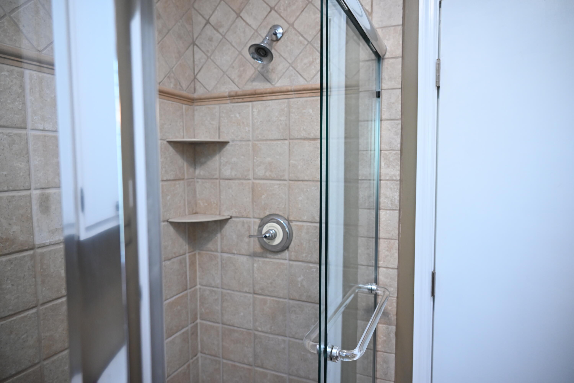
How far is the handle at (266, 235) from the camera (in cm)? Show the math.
Endpoints: (248, 235), (277, 235)
Actual span ≈ 11.2 cm
Apparent span = 277 − 248 = 29 px
Focal length ≈ 380 px
Distance = focal length × actual span ÷ apparent span = 380 × 11.2 ÷ 29 = 146.8 cm
